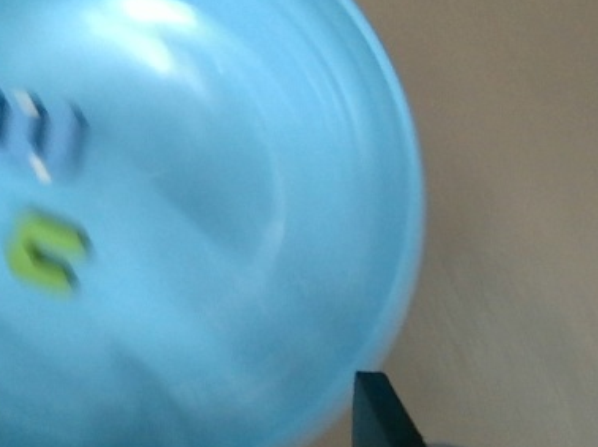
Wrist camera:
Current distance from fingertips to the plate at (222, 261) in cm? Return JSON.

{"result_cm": 6.1}

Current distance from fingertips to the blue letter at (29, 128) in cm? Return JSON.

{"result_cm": 10.1}

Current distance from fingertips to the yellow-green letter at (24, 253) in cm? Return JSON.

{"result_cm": 7.8}

